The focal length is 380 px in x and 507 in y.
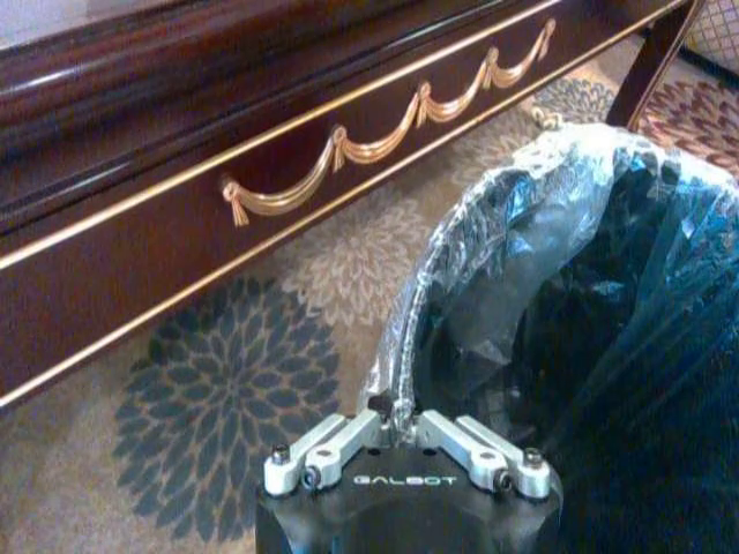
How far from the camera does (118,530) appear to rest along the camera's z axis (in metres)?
0.554

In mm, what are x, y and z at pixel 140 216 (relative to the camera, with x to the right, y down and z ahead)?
(-187, -37, 296)

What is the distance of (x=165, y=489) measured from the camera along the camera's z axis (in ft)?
1.908

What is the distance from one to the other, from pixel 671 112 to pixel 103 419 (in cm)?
154.3

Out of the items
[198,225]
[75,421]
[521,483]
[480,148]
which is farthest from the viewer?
[480,148]

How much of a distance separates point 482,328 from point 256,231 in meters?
0.245

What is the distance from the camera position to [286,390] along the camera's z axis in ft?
2.181

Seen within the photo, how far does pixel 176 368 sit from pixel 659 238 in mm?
715

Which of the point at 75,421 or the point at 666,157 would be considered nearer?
the point at 666,157

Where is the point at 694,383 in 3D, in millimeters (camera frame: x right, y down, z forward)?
(201, 50, 233)

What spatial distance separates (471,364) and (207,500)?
51.9cm

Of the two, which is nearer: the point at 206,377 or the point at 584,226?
the point at 584,226

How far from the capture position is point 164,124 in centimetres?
27.2

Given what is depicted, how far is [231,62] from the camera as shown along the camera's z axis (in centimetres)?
27.3

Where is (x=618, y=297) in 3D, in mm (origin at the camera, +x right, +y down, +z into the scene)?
(153, 9, 233)

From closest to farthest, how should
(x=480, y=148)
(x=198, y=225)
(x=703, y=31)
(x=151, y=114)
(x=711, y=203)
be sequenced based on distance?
(x=711, y=203) < (x=151, y=114) < (x=198, y=225) < (x=480, y=148) < (x=703, y=31)

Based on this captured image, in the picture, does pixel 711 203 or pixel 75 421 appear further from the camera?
pixel 75 421

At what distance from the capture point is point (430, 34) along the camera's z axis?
38.8 centimetres

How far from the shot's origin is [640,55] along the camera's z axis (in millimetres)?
871

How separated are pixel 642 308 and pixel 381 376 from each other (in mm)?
168

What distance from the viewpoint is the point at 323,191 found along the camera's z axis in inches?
15.93

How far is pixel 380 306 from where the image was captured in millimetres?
754

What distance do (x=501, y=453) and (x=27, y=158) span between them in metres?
0.296
